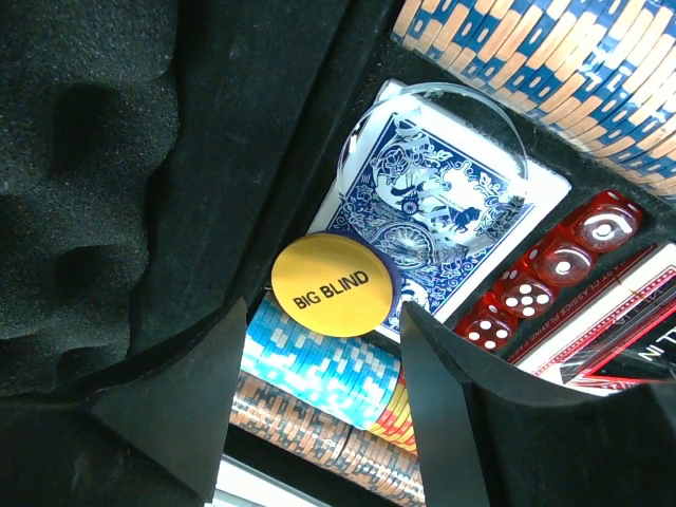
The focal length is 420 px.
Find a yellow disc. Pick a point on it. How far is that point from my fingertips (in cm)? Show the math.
Where the fingertips would meet: at (323, 310), depth ≈ 14.9 cm
Yellow disc: at (332, 284), depth ≈ 15.6 cm
Forward = object depth − fingertip depth = 15.6 − 14.9 = 0.7 cm
Right of the fingertips ≈ 0.3 cm
Down from the fingertips ≈ -0.9 cm
Total distance = √(forward² + right² + down²) = √(0.7² + 0.3² + (-0.9)²) = 1.2 cm
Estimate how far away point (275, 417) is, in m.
0.200
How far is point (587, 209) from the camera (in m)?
0.130
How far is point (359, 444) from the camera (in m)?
0.204
